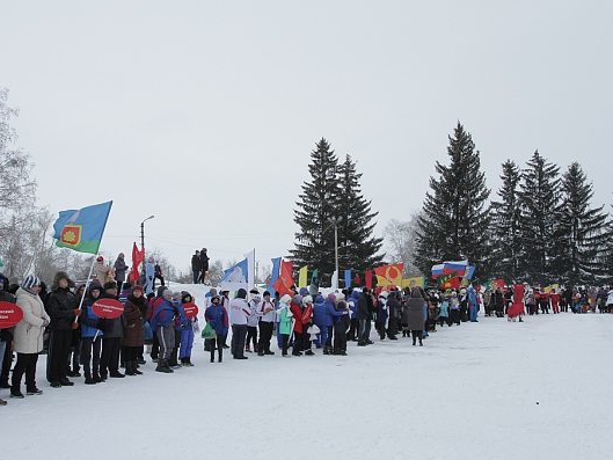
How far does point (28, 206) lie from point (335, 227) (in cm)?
2379

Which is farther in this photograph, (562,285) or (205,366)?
(562,285)

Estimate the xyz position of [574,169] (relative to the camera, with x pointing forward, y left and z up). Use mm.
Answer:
(56070, -28182, 6350)

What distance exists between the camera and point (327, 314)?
52.7ft

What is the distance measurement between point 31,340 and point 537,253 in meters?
53.2

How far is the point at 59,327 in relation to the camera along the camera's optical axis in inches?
366

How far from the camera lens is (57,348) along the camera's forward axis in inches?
368

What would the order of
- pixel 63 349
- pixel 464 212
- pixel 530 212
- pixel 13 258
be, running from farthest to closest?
pixel 530 212 > pixel 464 212 > pixel 13 258 > pixel 63 349

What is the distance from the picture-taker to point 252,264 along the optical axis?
765 inches

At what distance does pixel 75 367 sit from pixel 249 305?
5575 millimetres

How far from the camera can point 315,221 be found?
47500mm

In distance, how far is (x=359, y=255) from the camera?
4719 centimetres

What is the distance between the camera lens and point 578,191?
5561 cm

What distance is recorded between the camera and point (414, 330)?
17.4m

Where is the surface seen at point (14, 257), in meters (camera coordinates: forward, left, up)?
(34.56, 19.43, -1.85)

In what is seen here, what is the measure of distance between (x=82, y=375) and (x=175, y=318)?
2.27 meters

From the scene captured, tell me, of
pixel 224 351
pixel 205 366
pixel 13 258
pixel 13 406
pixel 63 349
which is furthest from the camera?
pixel 13 258

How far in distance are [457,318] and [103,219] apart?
1912 centimetres

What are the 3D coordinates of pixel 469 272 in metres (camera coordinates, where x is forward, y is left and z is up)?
(33.16, -10.21, -2.68)

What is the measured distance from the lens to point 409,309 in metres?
17.8

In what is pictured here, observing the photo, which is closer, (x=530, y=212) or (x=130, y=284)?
(x=130, y=284)

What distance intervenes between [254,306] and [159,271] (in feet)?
28.8

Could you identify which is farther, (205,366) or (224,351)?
(224,351)
